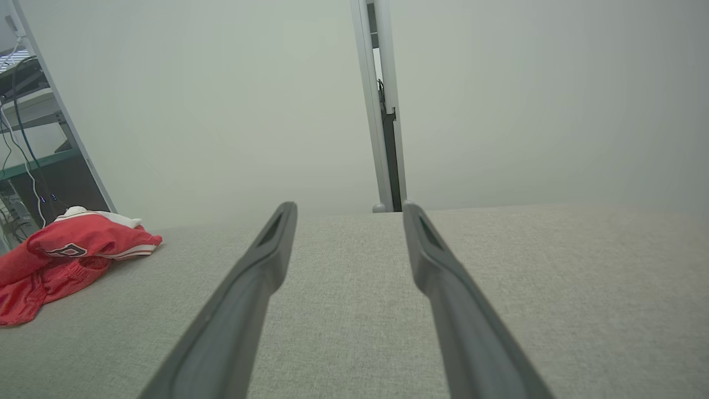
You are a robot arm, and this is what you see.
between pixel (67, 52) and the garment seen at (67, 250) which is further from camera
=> That's pixel (67, 52).
